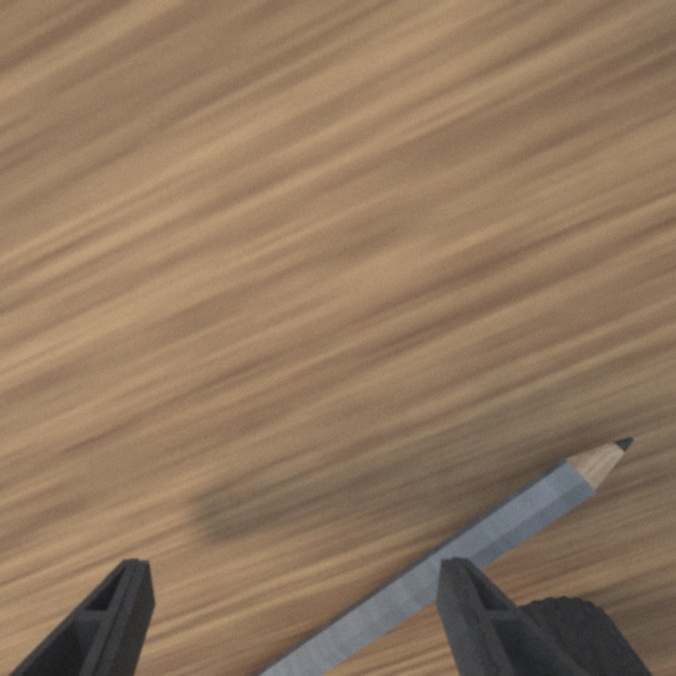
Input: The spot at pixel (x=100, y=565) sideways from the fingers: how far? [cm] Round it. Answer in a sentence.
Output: Laterally, the spot at pixel (x=100, y=565) lies away from the gripper tips by 5 centimeters to the left.
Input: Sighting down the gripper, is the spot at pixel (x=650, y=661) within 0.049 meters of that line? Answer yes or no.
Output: no
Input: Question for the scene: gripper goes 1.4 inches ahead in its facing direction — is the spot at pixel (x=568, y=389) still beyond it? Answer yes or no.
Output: no
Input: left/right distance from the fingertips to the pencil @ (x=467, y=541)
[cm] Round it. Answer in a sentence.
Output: I need to move sideways to line up with the pencil @ (x=467, y=541), and the move is 4 centimeters to the right.
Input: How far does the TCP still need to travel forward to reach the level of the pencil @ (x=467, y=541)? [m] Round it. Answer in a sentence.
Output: In the gripper's forward direction, the gap from the tips to the pencil @ (x=467, y=541) measures 0.01 meters.
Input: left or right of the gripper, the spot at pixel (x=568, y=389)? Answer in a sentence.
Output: For alignment with the spot at pixel (x=568, y=389), the direction of travel is right.
